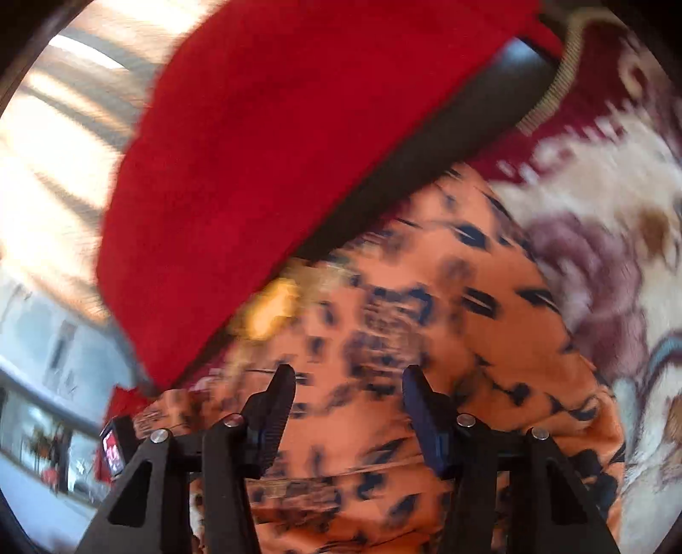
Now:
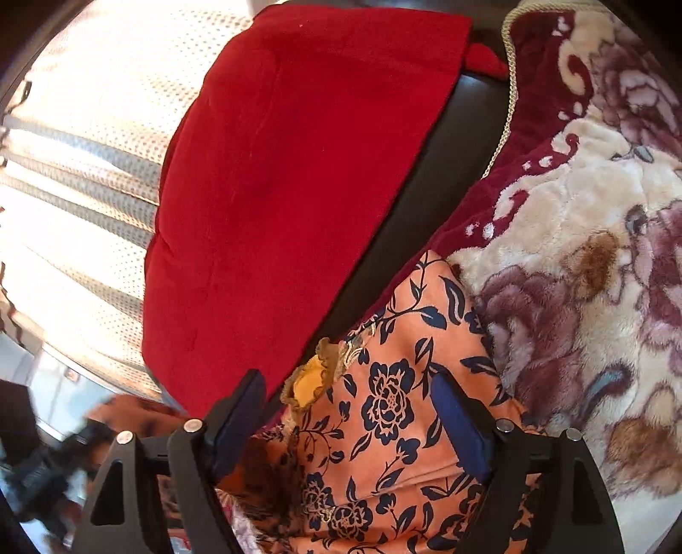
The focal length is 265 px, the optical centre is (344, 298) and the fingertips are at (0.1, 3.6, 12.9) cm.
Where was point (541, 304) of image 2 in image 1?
[597, 253]
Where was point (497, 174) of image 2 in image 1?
[535, 129]
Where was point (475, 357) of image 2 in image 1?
[532, 288]
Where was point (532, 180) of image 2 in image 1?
[577, 145]
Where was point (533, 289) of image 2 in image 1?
[588, 235]
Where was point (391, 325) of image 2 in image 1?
[408, 240]
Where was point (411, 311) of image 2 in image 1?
[443, 226]
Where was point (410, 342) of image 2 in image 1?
[434, 262]
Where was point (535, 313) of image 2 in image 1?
[592, 261]
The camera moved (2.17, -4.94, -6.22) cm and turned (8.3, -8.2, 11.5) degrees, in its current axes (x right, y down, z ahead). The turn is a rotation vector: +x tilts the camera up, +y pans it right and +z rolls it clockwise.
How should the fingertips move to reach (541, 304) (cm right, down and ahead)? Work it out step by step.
Same point in image 1: (597, 253)
Lens distortion: too large to triangulate
Estimated depth: about 14.4 cm
Right of the camera: about 13.4 cm
Down from the camera: about 0.4 cm
From the fingertips = (right, down, depth) - fingertips = (13.4, 0.4, 14.4) - (0.1, 3.6, 12.9) = (13.3, -3.2, 1.5) cm
Would closing now pinch that exact spot? no
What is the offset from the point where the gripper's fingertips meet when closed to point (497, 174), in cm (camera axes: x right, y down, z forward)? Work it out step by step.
Same point in image 1: (535, 129)
Lens distortion: too large to triangulate
Estimated depth: about 22.0 cm
Right of the camera: about 16.0 cm
Down from the camera: about -13.0 cm
From the fingertips = (right, down, depth) - fingertips = (16.0, -13.0, 22.0) - (0.1, 3.6, 12.9) = (15.9, -16.6, 9.1) cm
Would closing now pinch that exact spot? no
